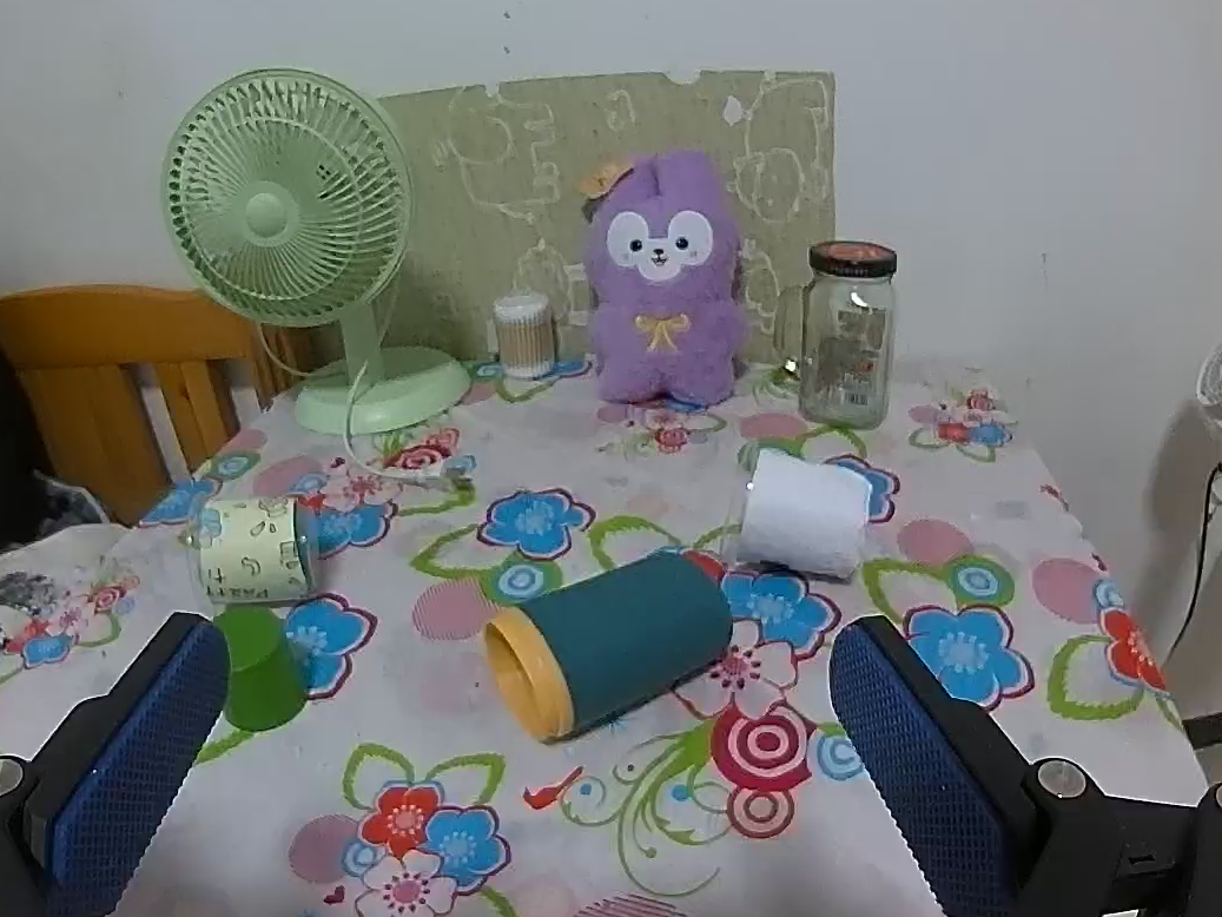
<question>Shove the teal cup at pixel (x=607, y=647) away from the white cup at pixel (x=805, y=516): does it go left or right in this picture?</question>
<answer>left</answer>
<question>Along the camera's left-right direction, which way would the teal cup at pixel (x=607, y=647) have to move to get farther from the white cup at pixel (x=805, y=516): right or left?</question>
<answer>left</answer>
